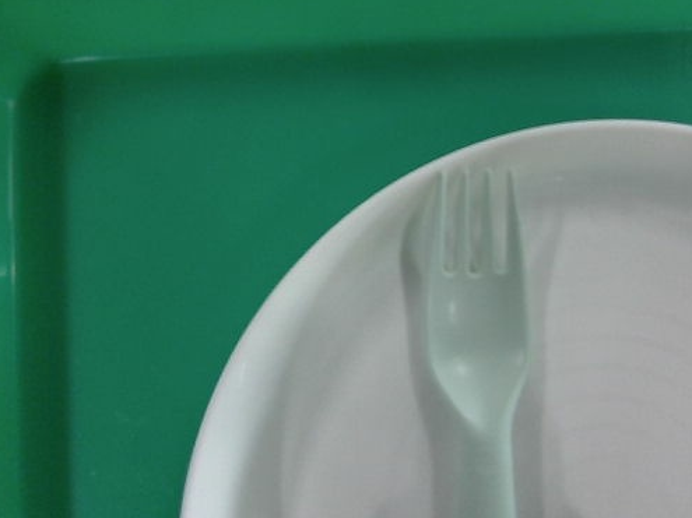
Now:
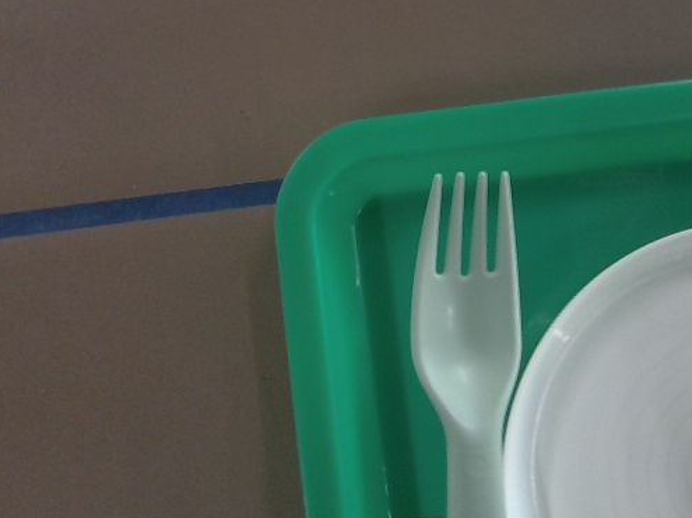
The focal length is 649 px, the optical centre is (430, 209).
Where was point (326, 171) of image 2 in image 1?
out of view
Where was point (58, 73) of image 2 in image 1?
out of view
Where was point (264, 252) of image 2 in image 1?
out of view
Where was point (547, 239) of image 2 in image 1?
[320, 143]
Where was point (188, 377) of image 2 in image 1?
out of view
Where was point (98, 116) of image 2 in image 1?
out of view
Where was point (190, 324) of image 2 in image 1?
out of view
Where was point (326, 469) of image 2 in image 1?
out of view
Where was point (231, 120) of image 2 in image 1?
out of view
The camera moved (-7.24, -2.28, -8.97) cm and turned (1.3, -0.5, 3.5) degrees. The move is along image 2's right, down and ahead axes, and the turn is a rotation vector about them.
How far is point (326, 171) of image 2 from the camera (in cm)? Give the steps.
Match in image 1: out of view, so can't triangulate
Estimated depth ~ 22.5 cm
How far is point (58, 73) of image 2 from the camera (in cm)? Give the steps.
Match in image 1: out of view, so can't triangulate
Estimated depth ~ 26.2 cm
